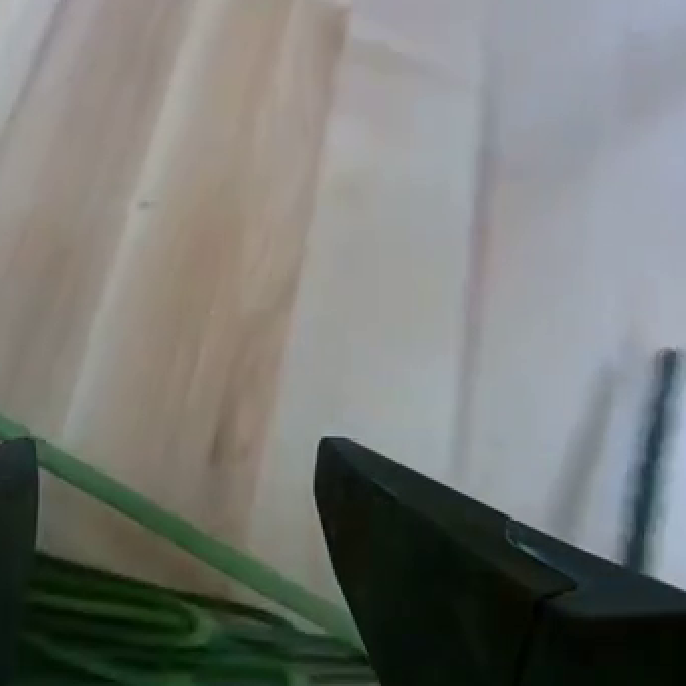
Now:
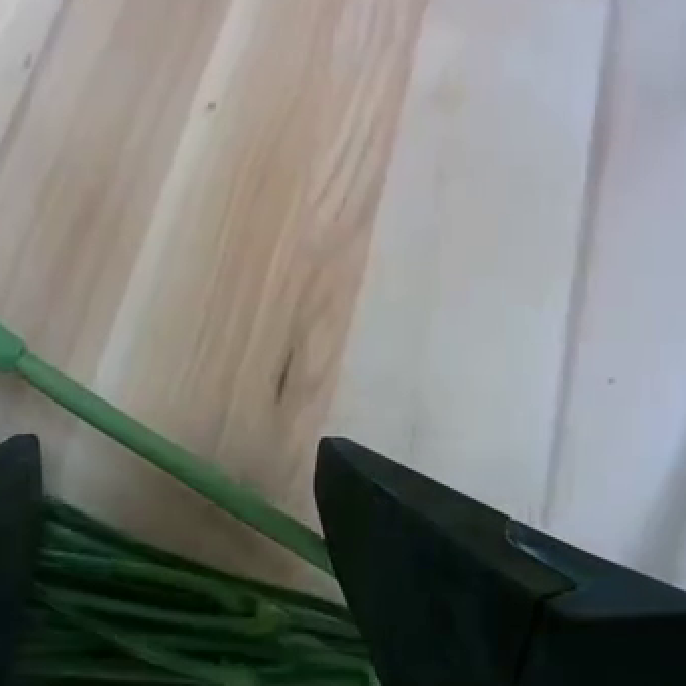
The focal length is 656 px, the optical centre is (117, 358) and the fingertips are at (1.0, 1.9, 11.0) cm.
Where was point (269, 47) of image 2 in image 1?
[196, 149]
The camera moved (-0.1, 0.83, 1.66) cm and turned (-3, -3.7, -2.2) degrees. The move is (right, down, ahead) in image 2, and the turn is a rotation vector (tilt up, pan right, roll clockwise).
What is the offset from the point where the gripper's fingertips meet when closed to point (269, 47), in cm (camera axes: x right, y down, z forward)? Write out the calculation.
Match in image 1: (196, 149)
Lens distortion: small
Corrected for the turn = (196, 149) rotated by (3, 3.7, 2.2) degrees = (250, 112)
Parallax in y = 112 - 47 = 65 px
Pixels from centre = 112 - 358 = -246 px
Depth = (focal length · move down - pixels from centre · move ahead) / parallax = (656 · 0.83 - (-246) · 1.66) / 65 = (544.48 - (-408.36)) / 65 = 952.84 / 65 = 14.7 cm
Right of the camera = (x - centre x) · depth / focal length = (269 - 117) · 14.7 / 656 = 3.4 cm
Down from the camera = (y - centre y) · depth / focal length = (47 - 358) · 14.7 / 656 = -7.0 cm
Offset = (right, down, depth) - fingertips = (3.4, -7.0, 14.7) - (1.0, 1.9, 11.0) = (2.4, -8.9, 3.7) cm
Between the fingers? no
